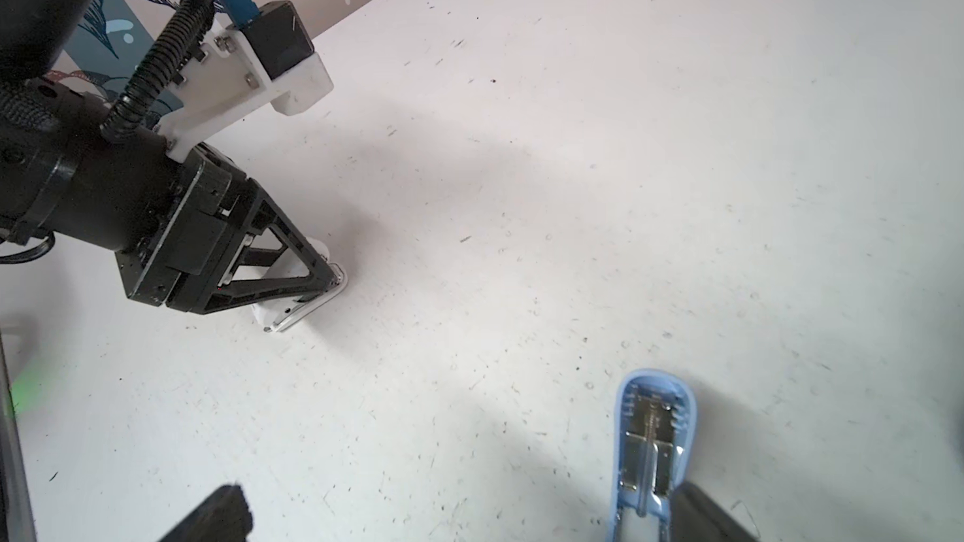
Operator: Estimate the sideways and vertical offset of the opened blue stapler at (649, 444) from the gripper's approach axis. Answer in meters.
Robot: right by 0.075 m, down by 0.049 m
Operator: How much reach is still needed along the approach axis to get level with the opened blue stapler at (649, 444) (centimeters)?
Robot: 5.6 cm
